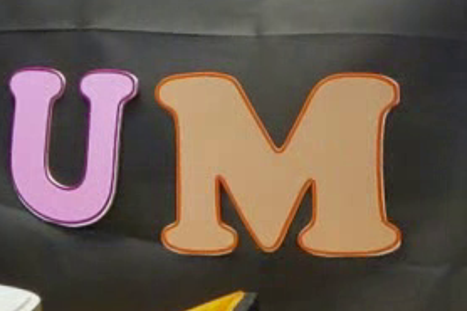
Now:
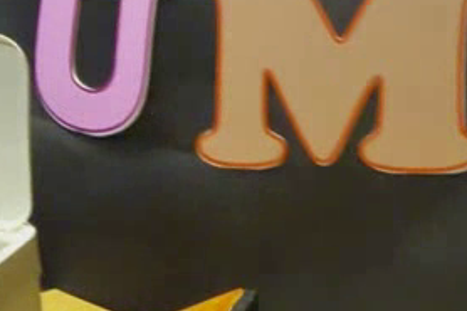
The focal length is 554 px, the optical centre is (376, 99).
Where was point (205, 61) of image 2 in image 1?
[166, 168]
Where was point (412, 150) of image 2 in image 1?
[342, 237]
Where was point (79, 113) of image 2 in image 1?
[55, 207]
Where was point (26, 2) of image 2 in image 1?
[0, 106]
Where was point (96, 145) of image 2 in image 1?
[71, 234]
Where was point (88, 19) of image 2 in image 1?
[59, 126]
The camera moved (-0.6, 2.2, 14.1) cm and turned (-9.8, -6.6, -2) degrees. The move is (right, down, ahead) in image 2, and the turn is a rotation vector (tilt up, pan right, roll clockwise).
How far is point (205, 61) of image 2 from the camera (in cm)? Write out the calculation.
Same point in image 1: (166, 168)
Lens distortion: too large to triangulate
Estimated depth ≈ 68.3 cm
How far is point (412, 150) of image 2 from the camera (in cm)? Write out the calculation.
Same point in image 1: (342, 237)
Lens distortion: too large to triangulate
Estimated depth ≈ 61.4 cm
